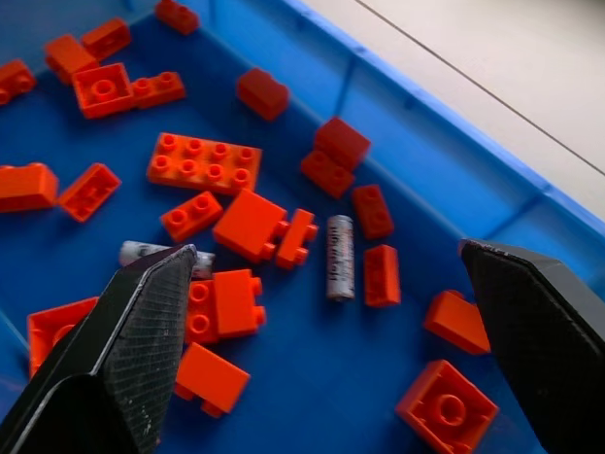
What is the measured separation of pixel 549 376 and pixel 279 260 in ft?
0.466

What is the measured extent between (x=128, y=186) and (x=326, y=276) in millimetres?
122

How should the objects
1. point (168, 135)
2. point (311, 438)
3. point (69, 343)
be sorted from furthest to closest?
point (168, 135) > point (311, 438) > point (69, 343)

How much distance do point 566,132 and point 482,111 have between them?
2.43 inches

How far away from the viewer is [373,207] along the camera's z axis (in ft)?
0.717

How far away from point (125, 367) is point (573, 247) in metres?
0.193

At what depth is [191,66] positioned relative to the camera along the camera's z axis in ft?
0.850

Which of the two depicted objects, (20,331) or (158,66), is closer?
(20,331)

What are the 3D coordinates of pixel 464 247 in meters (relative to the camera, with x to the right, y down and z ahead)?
(0.042, 0.005, 0.099)

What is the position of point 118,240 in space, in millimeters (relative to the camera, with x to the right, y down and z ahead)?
(-96, 7, 198)

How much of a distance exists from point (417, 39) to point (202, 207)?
0.716 ft

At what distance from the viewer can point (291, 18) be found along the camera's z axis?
8.44 inches

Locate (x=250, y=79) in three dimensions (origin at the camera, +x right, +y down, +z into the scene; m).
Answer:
(-0.033, -0.093, 0.241)

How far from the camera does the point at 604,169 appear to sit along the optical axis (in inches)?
10.19

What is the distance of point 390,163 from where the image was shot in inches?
8.98

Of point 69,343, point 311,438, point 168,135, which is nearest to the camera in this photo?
point 69,343

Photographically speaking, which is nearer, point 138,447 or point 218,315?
point 138,447

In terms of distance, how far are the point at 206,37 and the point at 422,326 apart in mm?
237

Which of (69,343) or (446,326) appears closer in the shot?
(69,343)

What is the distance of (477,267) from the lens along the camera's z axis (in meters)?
0.093

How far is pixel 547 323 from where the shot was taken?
0.220 ft

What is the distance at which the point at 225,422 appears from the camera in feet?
0.543

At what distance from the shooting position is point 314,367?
17.9 cm
